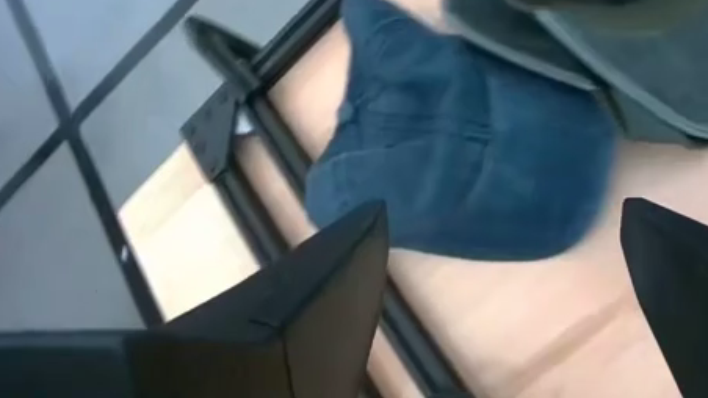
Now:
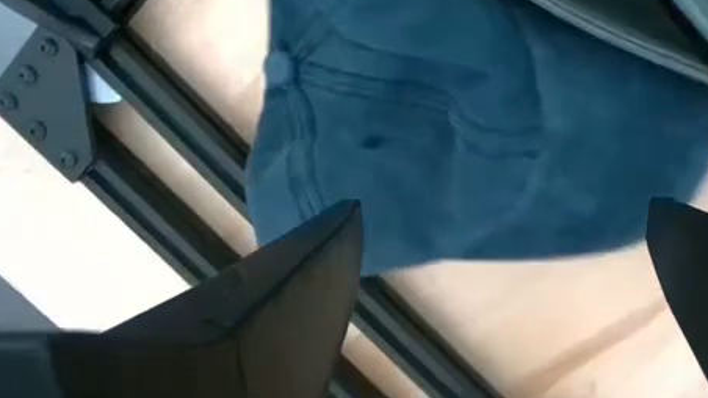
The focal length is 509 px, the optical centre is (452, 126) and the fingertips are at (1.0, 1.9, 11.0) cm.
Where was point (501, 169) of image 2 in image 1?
[464, 158]
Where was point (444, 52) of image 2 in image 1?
[437, 83]
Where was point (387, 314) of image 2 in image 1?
[397, 312]
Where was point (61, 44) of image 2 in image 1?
[228, 95]
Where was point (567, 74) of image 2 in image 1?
[509, 94]
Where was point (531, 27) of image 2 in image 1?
[489, 69]
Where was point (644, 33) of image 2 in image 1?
[551, 63]
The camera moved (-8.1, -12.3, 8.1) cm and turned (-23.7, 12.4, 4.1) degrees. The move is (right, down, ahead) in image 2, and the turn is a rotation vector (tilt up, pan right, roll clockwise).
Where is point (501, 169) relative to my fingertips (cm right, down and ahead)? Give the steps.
Same point in image 1: (464, 158)
Lens distortion: small
Corrected for the turn = (464, 158) rotated by (23.7, -12.4, -4.1) degrees = (343, -59)
Disparity in y = -59 - 169 = -228 px
Pixels from centre = -59 - 126 = -185 px
Depth = (focal length * move down - pixels from centre * move ahead) / disparity = (509 * (-12.3) - (-185) * 8.1) / (-228) = (-6260.7 - (-1498.5)) / (-228) = -4762.2 / (-228) = 20.9 cm
Right of the camera = (x - centre x) * depth / focal length = (501 - 452) * 20.9 / 509 = 2.0 cm
Down from the camera = (y - centre y) * depth / focal length = (169 - 126) * 20.9 / 509 = 1.8 cm
Offset = (right, down, depth) - fingertips = (2.0, 1.8, 20.9) - (1.0, 1.9, 11.0) = (1.0, -0.1, 9.9) cm
Between the fingers? no
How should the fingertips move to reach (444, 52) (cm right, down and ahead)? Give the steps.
Same point in image 1: (437, 83)
Lens distortion: small
Corrected for the turn = (437, 83) rotated by (23.7, -12.4, -4.1) degrees = (301, -151)
Disparity in y = -151 - 52 = -203 px
Pixels from centre = -151 - 126 = -277 px
Depth = (focal length * move down - pixels from centre * move ahead) / disparity = (509 * (-12.3) - (-277) * 8.1) / (-203) = (-6260.7 - (-2243.7)) / (-203) = -4017 / (-203) = 19.8 cm
Right of the camera = (x - centre x) * depth / focal length = (444 - 452) * 19.8 / 509 = -0.3 cm
Down from the camera = (y - centre y) * depth / focal length = (52 - 126) * 19.8 / 509 = -2.9 cm
Offset = (right, down, depth) - fingertips = (-0.3, -2.9, 19.8) - (1.0, 1.9, 11.0) = (-1.3, -4.8, 8.8) cm
Between the fingers? no
